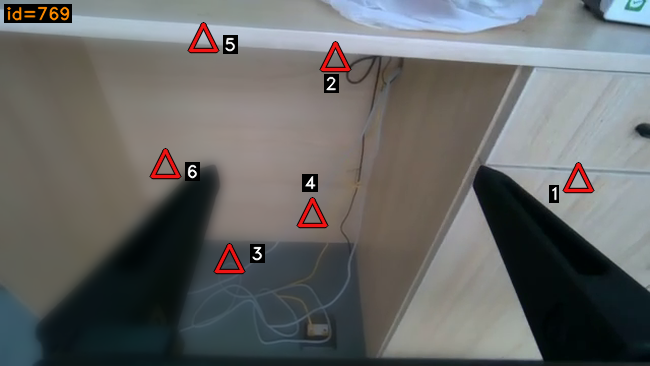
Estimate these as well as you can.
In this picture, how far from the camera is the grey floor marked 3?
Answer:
1.238 m
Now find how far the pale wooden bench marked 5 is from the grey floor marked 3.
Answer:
1.035 m
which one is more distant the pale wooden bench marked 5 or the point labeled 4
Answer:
the point labeled 4
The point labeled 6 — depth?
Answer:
1.038 m
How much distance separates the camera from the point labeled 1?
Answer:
0.446 m
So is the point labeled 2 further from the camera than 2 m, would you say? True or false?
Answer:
false
